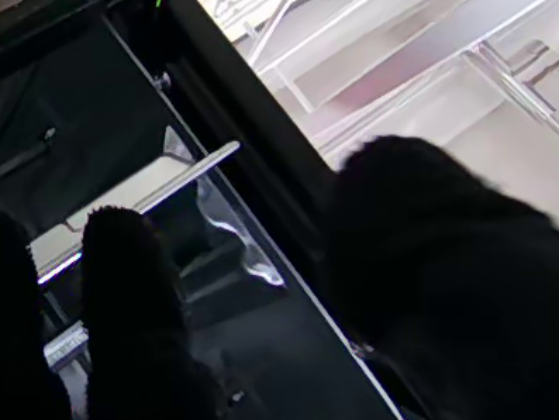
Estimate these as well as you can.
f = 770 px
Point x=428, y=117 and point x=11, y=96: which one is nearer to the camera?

Point x=11, y=96

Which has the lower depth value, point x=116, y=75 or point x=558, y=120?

Point x=116, y=75

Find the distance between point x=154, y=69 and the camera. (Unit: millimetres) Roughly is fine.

220 millimeters

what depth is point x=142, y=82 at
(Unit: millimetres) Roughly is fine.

214 millimeters

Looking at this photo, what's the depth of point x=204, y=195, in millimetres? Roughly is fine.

216 millimeters

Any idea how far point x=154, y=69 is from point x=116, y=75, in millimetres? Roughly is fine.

14 millimeters

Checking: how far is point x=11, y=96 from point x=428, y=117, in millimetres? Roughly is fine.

586 millimeters

